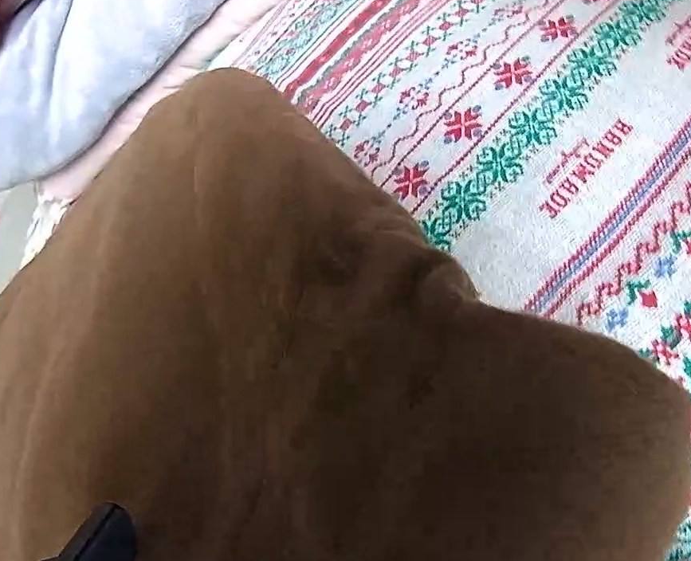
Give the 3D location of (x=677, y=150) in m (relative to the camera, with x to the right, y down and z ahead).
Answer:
(0.104, -0.046, 0.126)

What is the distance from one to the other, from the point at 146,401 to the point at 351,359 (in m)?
0.070

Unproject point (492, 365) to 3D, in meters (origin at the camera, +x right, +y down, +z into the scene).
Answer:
(0.028, 0.015, 0.089)

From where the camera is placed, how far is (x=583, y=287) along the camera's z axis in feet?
0.426

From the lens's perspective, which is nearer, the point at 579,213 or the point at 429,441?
the point at 429,441

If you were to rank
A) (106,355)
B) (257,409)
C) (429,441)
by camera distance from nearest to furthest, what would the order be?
(429,441), (257,409), (106,355)

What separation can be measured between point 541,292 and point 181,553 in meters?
0.125

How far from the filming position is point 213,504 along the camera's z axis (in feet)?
0.367

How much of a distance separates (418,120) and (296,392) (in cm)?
13.8

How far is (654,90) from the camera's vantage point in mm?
137

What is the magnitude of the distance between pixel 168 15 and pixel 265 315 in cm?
33.9

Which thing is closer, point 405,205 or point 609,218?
point 609,218

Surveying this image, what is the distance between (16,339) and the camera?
0.244 meters

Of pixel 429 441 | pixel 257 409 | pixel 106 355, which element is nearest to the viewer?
pixel 429 441

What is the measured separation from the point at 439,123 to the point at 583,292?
9.7 cm

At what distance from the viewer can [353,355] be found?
0.349 ft

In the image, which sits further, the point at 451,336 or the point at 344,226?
the point at 344,226

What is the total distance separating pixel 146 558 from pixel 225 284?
0.081 metres

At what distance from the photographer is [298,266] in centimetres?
12.4

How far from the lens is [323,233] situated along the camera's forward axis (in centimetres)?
12.4

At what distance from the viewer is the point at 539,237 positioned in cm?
14.6

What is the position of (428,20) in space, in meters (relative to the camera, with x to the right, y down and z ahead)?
(0.044, -0.139, 0.231)

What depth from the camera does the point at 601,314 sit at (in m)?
0.122
